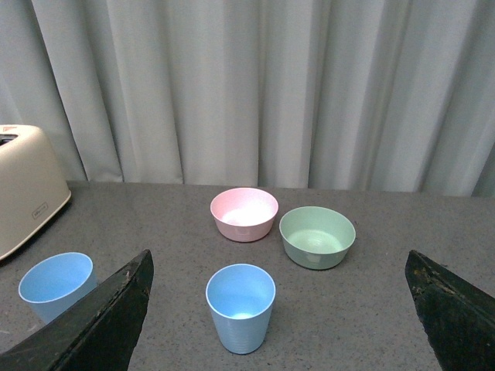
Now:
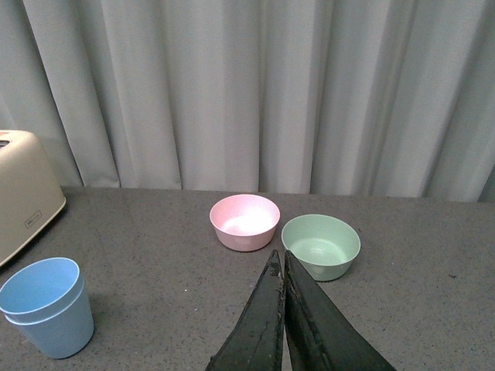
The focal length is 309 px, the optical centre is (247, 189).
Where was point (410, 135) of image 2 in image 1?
[405, 131]
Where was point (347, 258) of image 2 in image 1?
[342, 247]
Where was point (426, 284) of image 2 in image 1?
hidden
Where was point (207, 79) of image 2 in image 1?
[208, 76]
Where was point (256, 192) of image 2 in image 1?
[255, 186]
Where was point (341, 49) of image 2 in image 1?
[338, 46]
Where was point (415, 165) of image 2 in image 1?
[411, 160]
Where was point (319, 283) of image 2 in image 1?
[315, 271]
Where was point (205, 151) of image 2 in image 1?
[206, 146]
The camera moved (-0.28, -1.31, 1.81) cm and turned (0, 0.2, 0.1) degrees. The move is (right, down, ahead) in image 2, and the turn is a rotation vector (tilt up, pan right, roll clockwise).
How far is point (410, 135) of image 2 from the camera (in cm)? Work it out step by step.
Match in image 1: (405, 131)
Lens distortion: small
Corrected for the turn = (405, 131) rotated by (0, -0.2, -0.1) degrees = (404, 131)
Shift in x = 404 - 410 = -6 px, too small to triangulate
Depth ≈ 62.2 cm
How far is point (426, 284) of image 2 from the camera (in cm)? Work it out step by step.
Match in image 1: hidden, so can't triangulate
Depth ≈ 45.1 cm
